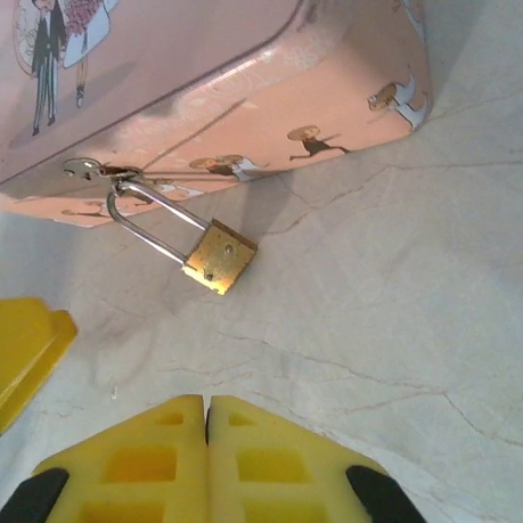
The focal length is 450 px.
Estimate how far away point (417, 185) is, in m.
0.168
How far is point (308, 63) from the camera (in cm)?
12.0
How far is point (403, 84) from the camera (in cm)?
14.8
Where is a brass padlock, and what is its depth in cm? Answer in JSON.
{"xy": [222, 252], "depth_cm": 20.7}
